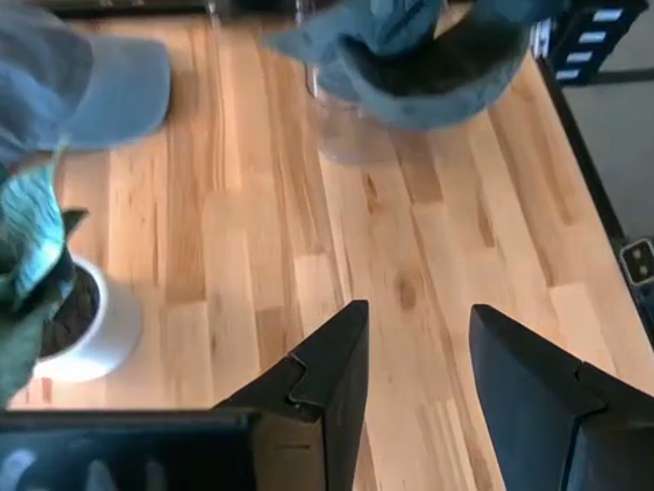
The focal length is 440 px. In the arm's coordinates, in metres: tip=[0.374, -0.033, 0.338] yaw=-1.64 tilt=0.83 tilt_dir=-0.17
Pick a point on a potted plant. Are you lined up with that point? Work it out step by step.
Potted plant: pixel (15, 261)
Spot straight below the gripper: (367, 436)
Offset right in the picture ≈ -0.237 m
Offset up in the picture ≈ 0.090 m
Picture right, in the arm's axes = (cos(yaw), sin(yaw)) = (cos(-1.64), sin(-1.64)) = (-0.069, -0.998)
Picture up, in the arm's axes = (-sin(yaw), cos(yaw)) = (0.998, -0.069)
Move = offset right * picture right + offset up * picture up = -0.237 * (-0.069, -0.998) + 0.090 * (0.998, -0.069) = (0.106, 0.230) m
Target = tip + move = (0.374, -0.033) + (0.106, 0.230) = (0.480, 0.197) m
Length of the move = sqrt(0.106^2 + 0.230^2) = 0.253 m
Lined up (within 0.02 m)? 0.253 >= 0.02, so no
